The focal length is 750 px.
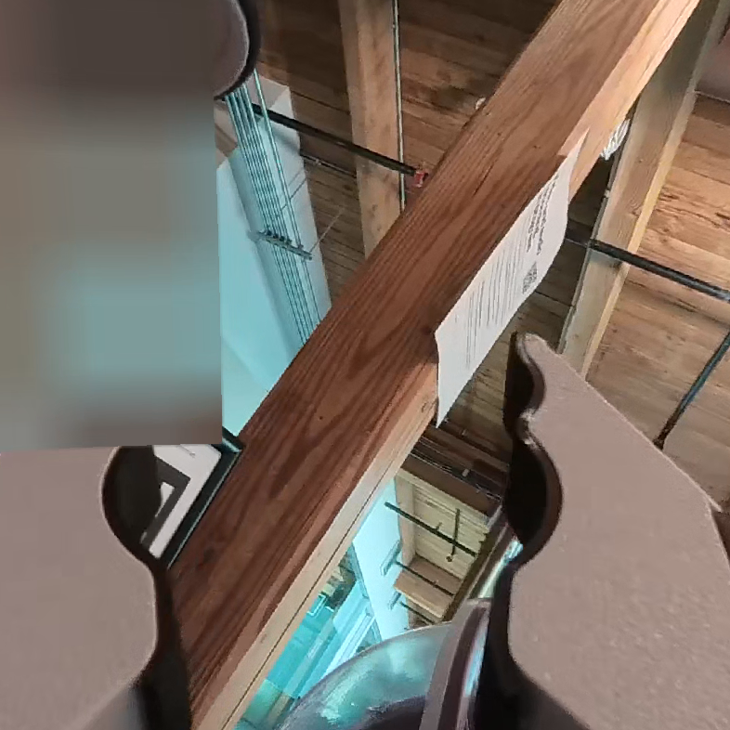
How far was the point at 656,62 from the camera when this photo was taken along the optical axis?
1.441 metres

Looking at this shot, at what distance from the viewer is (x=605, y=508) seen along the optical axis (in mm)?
91

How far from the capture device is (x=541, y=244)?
1.266 metres

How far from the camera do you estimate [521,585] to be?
0.259 ft

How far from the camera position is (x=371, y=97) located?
3.387 metres
